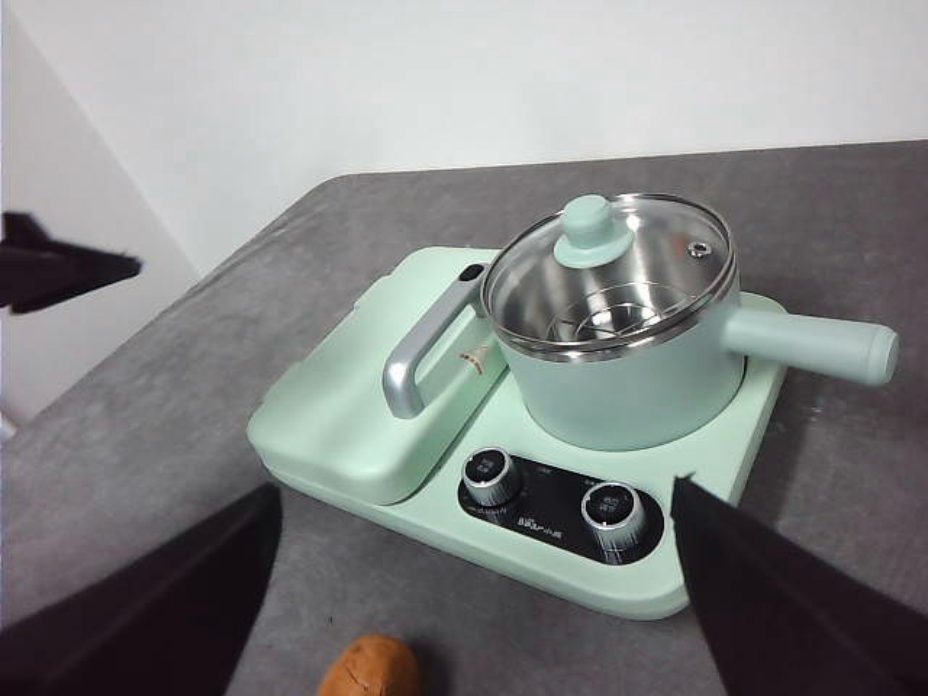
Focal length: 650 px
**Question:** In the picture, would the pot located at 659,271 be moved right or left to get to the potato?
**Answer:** Left.

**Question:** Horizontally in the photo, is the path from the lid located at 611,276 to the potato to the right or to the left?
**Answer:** Left.

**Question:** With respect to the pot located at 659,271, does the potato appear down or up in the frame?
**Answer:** Down.

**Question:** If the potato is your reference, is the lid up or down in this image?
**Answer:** Up.

